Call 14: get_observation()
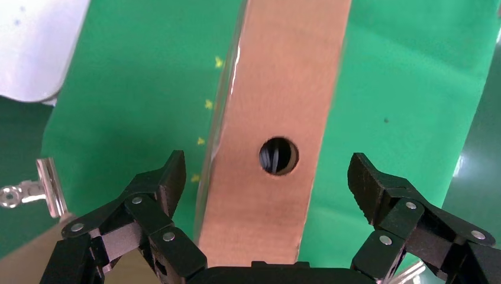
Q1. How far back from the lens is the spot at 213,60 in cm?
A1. 37.0

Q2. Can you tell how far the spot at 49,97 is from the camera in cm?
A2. 36.2

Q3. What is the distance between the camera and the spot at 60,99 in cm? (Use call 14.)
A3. 35.4

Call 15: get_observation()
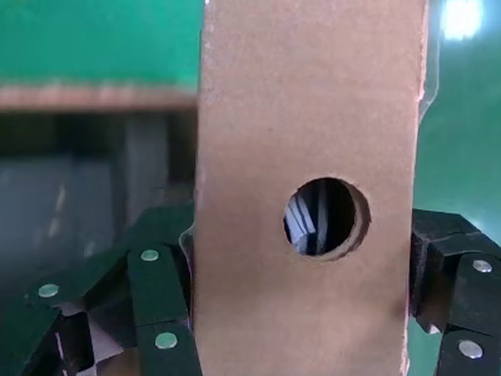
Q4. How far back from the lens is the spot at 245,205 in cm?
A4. 12.2

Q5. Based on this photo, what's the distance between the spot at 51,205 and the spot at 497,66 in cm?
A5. 59.8

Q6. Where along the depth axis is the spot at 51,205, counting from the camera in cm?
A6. 58.6

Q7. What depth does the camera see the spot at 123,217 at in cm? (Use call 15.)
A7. 55.8

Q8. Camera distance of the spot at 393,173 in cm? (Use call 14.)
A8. 40.1

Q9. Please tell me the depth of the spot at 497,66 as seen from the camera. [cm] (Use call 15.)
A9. 73.4

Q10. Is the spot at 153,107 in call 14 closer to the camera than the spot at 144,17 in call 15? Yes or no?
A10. Yes.

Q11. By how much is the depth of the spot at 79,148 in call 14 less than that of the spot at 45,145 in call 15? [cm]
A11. 22.1

